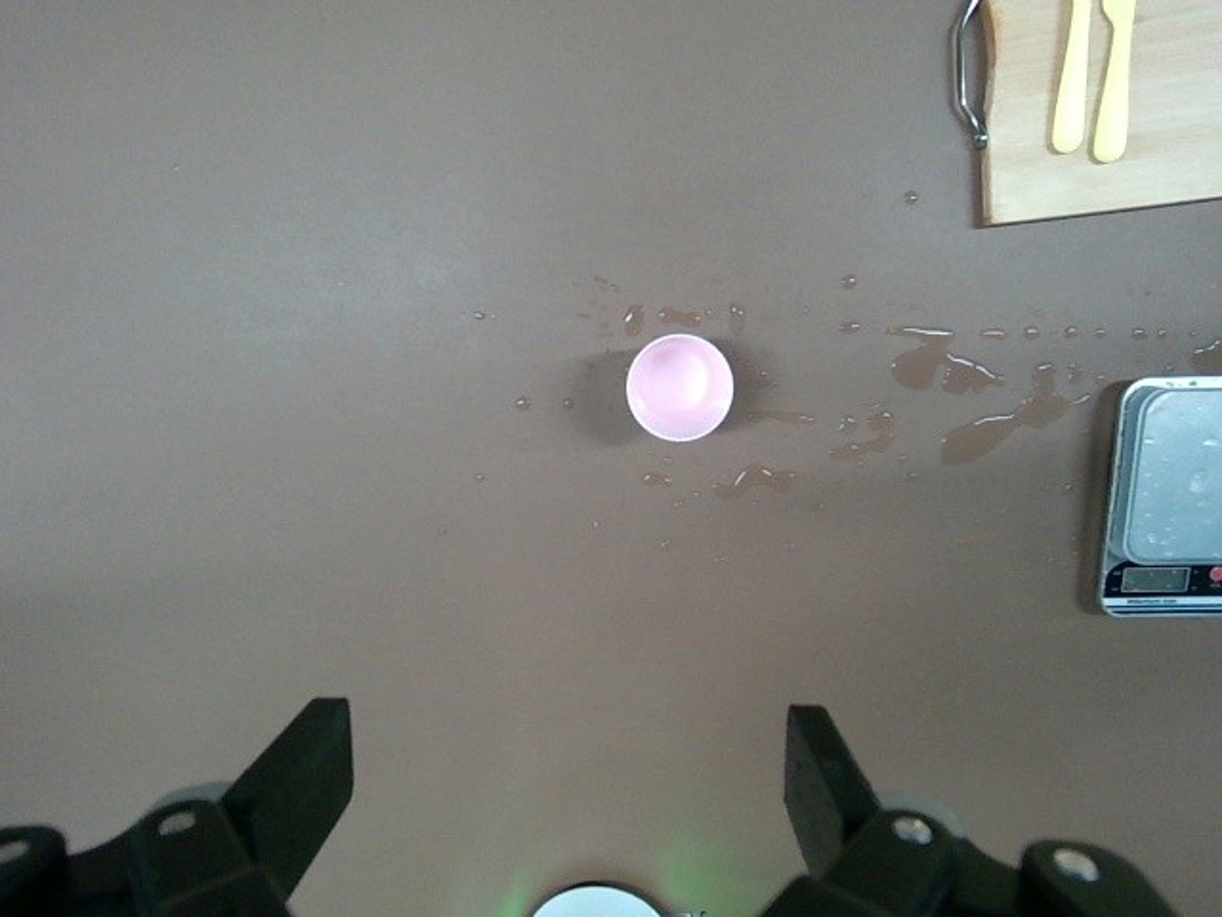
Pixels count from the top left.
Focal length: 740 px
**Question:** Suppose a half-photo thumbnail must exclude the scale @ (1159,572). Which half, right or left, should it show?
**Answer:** Left

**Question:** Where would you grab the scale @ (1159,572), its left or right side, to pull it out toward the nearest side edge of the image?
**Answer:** Right

